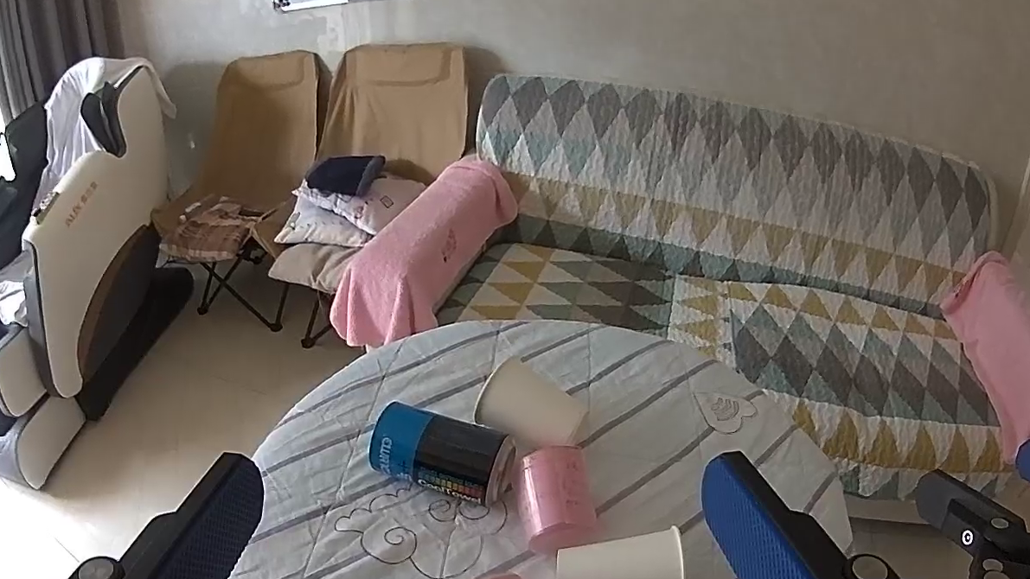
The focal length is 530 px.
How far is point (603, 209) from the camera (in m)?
1.39
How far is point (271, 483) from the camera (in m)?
0.44
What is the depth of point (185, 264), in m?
2.07
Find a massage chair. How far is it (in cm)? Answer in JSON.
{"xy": [57, 271], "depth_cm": 117.3}
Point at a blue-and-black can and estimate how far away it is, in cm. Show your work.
Pixel: (443, 449)
Endpoints: (430, 488), (451, 417)
Apparent size = sqrt((451 - 430)^2 + (488 - 417)^2) = 74 px
Physical size: about 6.1 cm
Distance = focal length * physical size / apparent size = 530 * 6.1 / 74 = 43.7 cm
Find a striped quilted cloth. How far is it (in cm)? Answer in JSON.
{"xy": [663, 374], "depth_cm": 54.5}
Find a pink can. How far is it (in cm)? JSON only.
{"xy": [558, 496], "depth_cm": 37.0}
